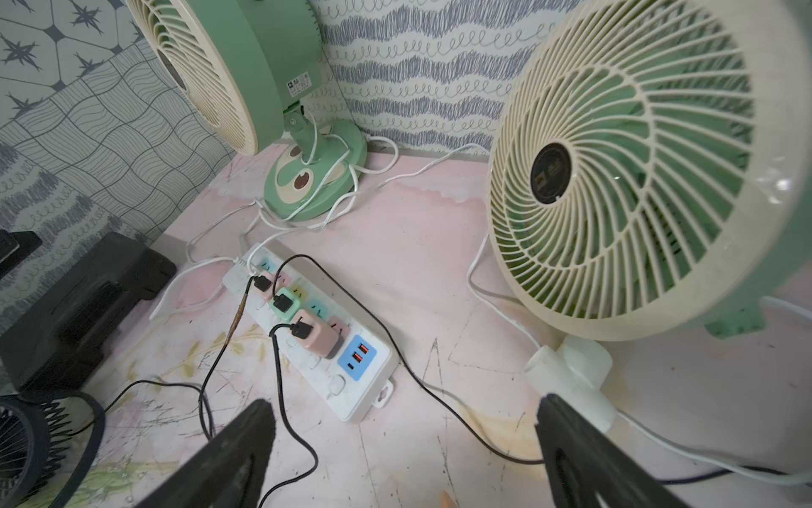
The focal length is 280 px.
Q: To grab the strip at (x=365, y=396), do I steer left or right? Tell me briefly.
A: Left, judging by the image.
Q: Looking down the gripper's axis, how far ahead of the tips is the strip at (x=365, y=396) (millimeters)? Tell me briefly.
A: About 125 millimetres.
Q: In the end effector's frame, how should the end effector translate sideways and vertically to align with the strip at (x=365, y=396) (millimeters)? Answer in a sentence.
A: You'd move 37 millimetres left and 153 millimetres down.
